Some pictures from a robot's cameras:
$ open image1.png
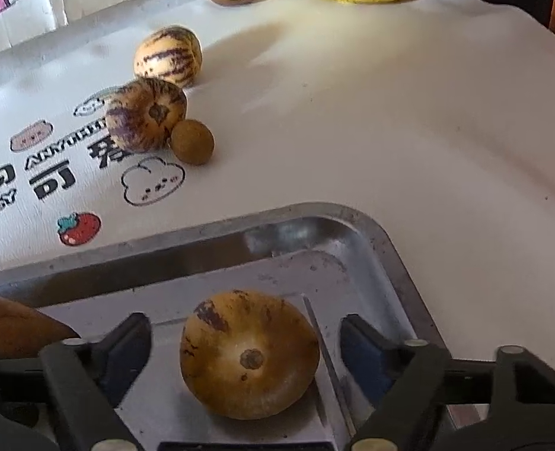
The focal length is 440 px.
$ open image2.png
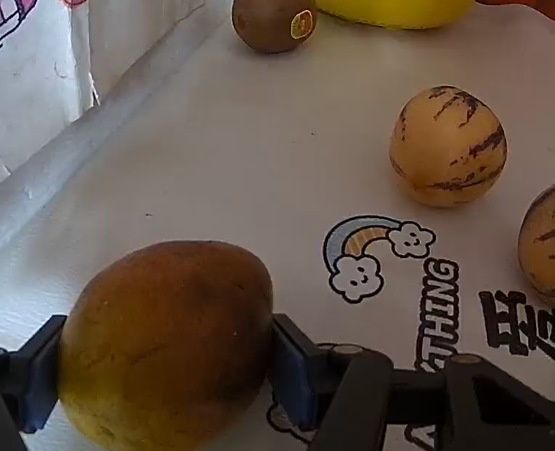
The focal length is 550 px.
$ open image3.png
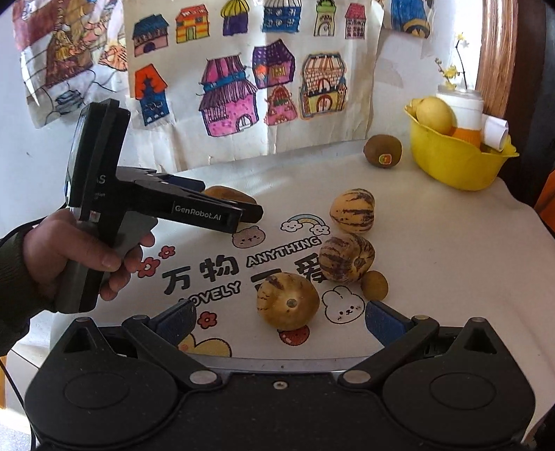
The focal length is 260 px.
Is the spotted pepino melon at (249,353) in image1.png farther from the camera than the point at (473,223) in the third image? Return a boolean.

false

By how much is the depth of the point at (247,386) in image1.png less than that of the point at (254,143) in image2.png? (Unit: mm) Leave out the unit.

122

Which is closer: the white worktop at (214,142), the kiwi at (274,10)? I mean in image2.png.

white worktop

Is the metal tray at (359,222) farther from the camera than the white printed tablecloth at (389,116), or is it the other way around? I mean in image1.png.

white printed tablecloth

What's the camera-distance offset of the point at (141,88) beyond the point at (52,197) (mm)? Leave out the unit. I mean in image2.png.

62

